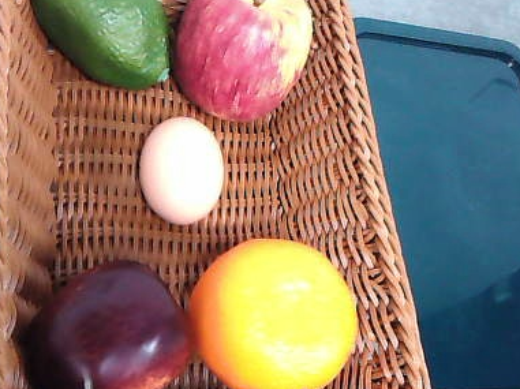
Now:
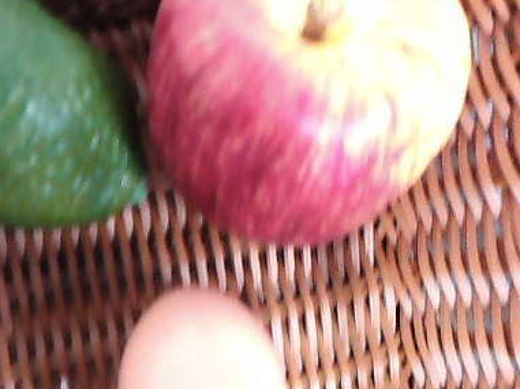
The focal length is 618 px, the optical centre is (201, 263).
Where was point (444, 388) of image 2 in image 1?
[297, 208]
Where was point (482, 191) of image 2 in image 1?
[319, 111]
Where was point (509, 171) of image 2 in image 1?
[330, 99]
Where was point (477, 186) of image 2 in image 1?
[317, 110]
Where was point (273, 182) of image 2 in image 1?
[233, 51]
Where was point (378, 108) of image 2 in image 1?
[276, 29]
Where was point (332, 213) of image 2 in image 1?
[254, 77]
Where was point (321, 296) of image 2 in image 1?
[241, 165]
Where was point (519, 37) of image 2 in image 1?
[335, 44]
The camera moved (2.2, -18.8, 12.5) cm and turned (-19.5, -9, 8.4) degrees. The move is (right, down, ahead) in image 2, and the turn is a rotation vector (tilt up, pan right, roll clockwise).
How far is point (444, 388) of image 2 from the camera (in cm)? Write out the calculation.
Match in image 1: (297, 208)
Lens distortion: small
Corrected for the turn = (297, 208) rotated by (19.5, 9, -8.4) degrees = (388, -50)
Parallax in y = -50 - 388 = -438 px
Pixels from centre = -50 - 263 = -313 px
Depth = (focal length * move down - pixels from centre * move ahead) / parallax = (618 * (-18.8) - (-313) * 12.5) / (-438) = (-11618.4 - (-3912.5)) / (-438) = -7705.9 / (-438) = 17.6 cm
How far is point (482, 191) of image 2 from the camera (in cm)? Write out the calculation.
Match in image 1: (319, 111)
Lens distortion: small
Corrected for the turn = (319, 111) rotated by (19.5, 9, -8.4) degrees = (407, -186)
Parallax in y = -186 - 191 = -377 px
Pixels from centre = -186 - 263 = -449 px
Depth = (focal length * move down - pixels from centre * move ahead) / parallax = (618 * (-18.8) - (-449) * 12.5) / (-377) = (-11618.4 - (-5612.5)) / (-377) = -6005.9 / (-377) = 15.9 cm
